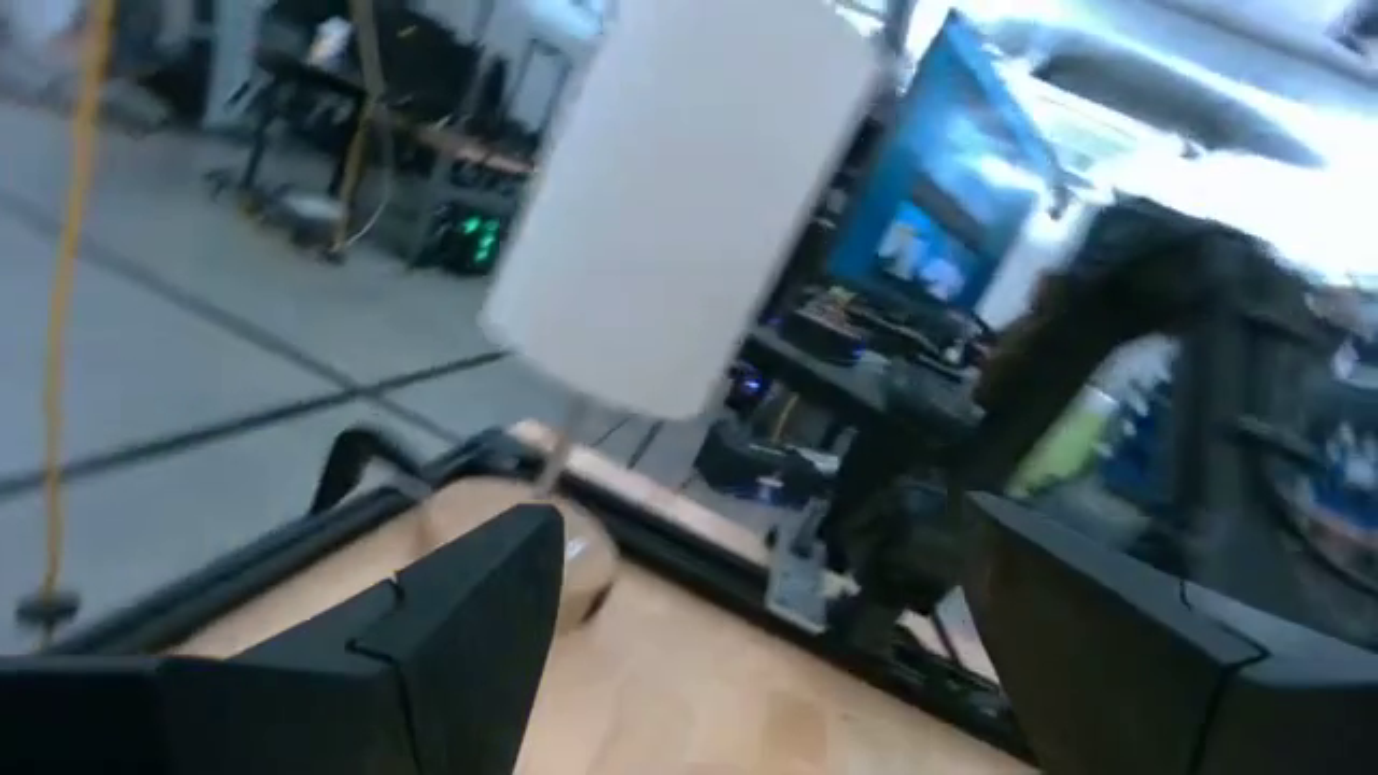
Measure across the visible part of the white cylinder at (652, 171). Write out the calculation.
Real size ≈ 14.8 cm
Endpoints: (561, 123), (789, 245)
Size in the image = sqrt((789 - 561)^2 + (245 - 123)^2) = 259 px
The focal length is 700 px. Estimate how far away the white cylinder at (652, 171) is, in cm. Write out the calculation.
Distance from the camera = focal length * real size / size in the image = 700 * 14.8 / 259 = 40.0 cm
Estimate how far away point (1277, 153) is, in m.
3.567
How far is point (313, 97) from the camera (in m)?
3.714
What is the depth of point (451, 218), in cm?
408.1
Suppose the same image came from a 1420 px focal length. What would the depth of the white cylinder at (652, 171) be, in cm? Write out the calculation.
Distance from the camera = focal length * real size / size in the image = 1420 * 14.8 / 259 = 81.1 cm
